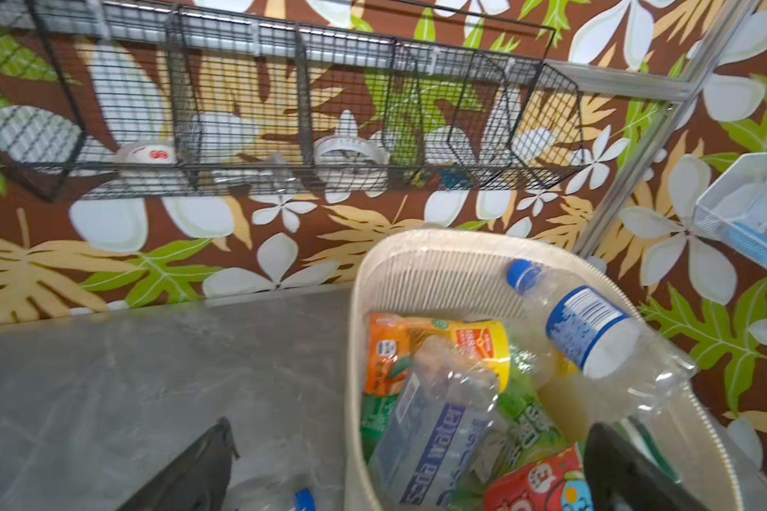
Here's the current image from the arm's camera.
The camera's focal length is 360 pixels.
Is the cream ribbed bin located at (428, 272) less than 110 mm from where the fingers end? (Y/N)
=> N
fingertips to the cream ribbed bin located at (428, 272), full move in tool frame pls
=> right: 25 mm, down: 95 mm, forward: 247 mm
